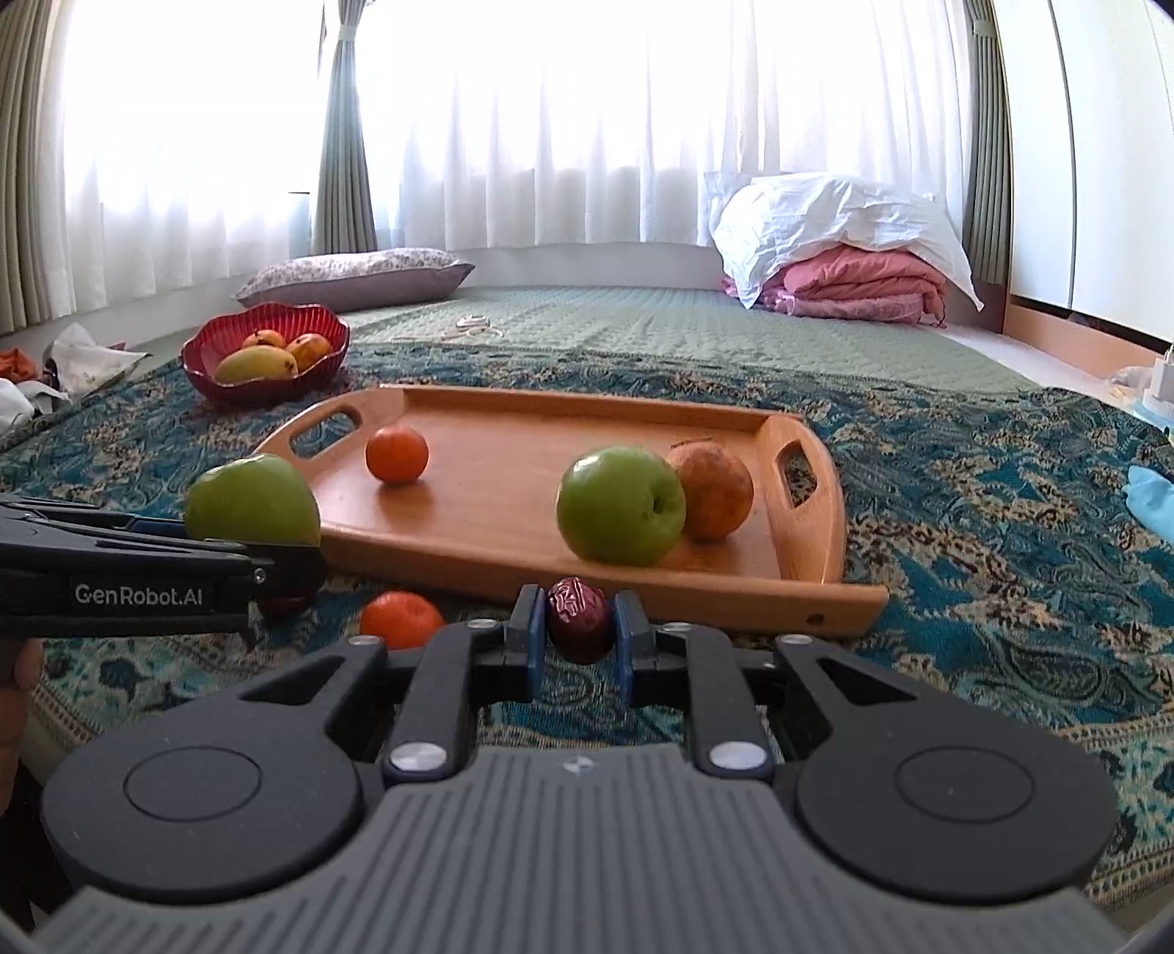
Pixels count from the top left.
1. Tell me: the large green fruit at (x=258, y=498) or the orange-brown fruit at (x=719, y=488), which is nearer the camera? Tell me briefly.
It's the large green fruit.
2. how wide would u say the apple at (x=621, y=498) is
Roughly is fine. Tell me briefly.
roughly 6 cm
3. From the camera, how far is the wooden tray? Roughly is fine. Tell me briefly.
About 29 cm from the camera.
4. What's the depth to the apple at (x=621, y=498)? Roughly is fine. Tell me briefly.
I'd estimate 23 cm.
